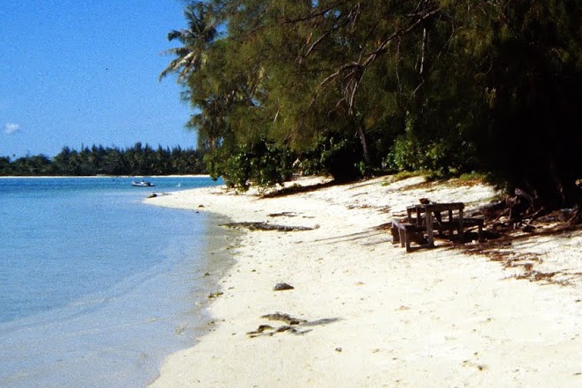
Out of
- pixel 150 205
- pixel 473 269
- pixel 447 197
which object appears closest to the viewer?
pixel 473 269

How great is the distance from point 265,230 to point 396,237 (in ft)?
32.5

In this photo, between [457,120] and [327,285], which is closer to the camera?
[327,285]

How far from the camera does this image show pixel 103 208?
49.7m

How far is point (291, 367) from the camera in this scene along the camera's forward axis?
744cm

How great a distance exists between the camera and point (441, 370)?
6361mm

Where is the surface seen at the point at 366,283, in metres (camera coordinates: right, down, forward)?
(1.07, 1.24, 11.75)

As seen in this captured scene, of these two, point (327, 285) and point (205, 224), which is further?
point (205, 224)

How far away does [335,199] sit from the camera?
32.6 meters

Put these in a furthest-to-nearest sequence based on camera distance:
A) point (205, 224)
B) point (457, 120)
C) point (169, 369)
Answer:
1. point (205, 224)
2. point (457, 120)
3. point (169, 369)

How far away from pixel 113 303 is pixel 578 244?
6.91 meters

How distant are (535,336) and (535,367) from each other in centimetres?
95

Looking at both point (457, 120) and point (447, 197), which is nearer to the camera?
point (457, 120)

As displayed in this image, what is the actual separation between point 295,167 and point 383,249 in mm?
26353

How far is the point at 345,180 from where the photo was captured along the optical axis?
40.7 meters

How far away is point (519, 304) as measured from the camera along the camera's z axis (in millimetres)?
8306

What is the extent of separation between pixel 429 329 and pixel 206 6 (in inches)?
513

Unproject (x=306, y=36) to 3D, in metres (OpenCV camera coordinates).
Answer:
(0.29, -2.91, 15.26)

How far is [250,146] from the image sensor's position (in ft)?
130

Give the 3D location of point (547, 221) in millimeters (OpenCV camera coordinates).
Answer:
(4565, 501, 14461)

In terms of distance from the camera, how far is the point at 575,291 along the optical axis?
335 inches

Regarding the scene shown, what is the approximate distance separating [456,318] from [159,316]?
4.63 m

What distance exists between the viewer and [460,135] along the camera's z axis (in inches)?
605
